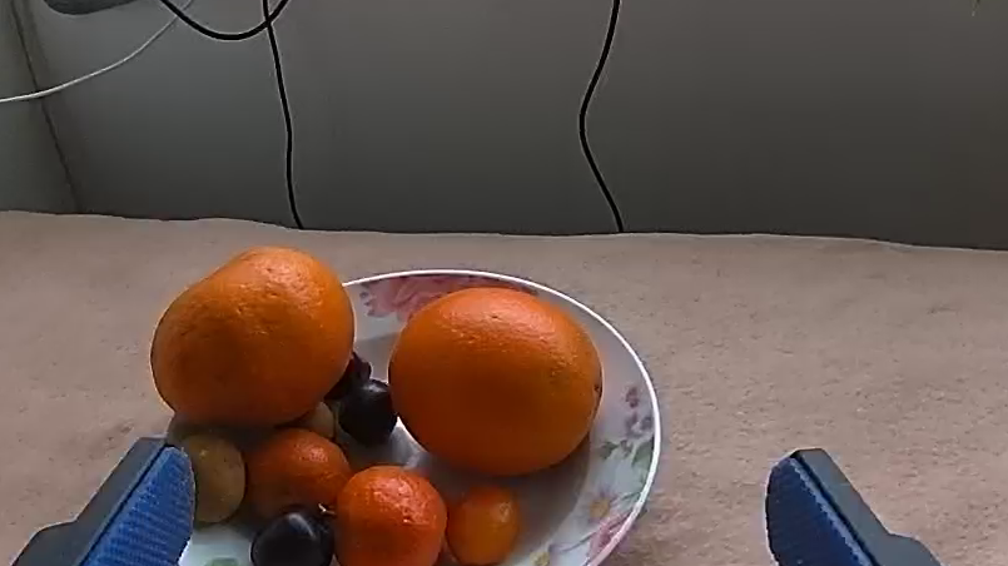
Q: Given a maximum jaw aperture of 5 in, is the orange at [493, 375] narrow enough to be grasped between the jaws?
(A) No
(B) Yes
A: B
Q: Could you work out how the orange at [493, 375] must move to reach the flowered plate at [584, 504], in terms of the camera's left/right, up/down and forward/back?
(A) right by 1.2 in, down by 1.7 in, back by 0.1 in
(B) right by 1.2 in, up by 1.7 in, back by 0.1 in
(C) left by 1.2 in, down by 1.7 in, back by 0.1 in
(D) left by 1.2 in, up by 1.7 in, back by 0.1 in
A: A
